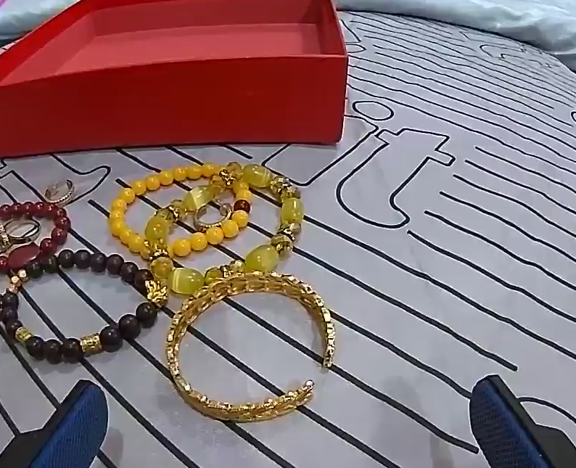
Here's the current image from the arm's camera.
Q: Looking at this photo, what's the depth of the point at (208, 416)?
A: About 13.2 centimeters
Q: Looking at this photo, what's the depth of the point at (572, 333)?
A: About 14.9 centimeters
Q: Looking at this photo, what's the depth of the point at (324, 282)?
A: About 17.2 centimeters
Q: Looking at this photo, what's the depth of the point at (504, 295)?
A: About 16.4 centimeters
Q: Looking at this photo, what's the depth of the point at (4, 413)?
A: About 12.5 centimeters
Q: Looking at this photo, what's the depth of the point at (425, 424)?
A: About 12.8 centimeters
